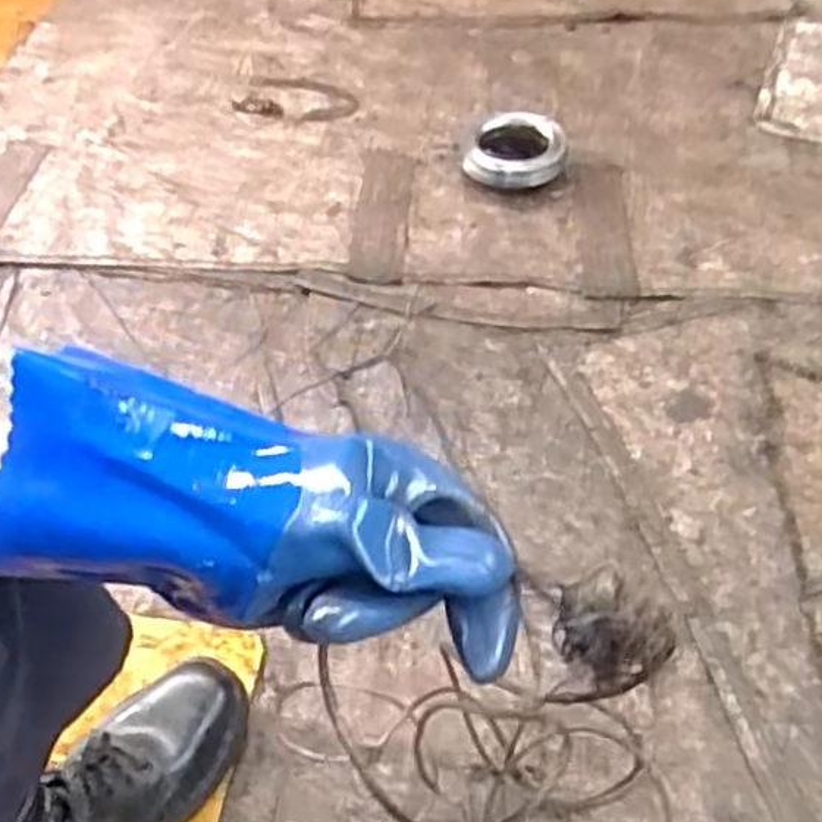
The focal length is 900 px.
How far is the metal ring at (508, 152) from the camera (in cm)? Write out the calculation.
Endpoints: (464, 153), (568, 153)
Real size ≈ 15.8 cm
Apparent size = 568 - 464 = 104 px
Distance = focal length × real size / apparent size = 900 × 15.8 / 104 = 136.7 cm
